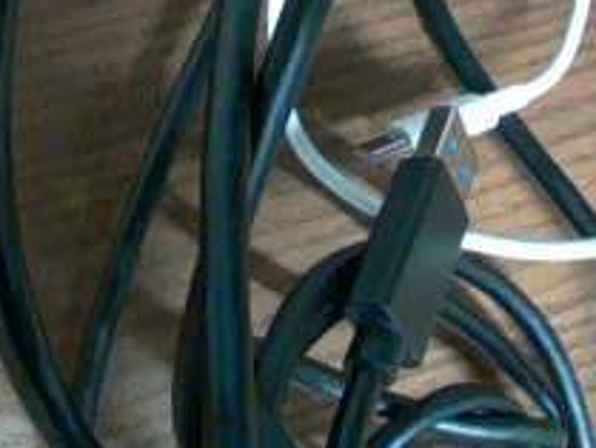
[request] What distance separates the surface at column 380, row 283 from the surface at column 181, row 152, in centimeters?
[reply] about 4.9 centimeters
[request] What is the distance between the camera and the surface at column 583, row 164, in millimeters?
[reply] about 191 millimeters
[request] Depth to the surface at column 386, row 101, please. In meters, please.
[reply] about 0.176 meters
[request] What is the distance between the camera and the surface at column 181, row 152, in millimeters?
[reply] about 159 millimeters
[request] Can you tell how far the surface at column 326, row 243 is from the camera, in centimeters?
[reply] about 17.0 centimeters
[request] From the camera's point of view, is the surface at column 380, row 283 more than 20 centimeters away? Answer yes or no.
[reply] no
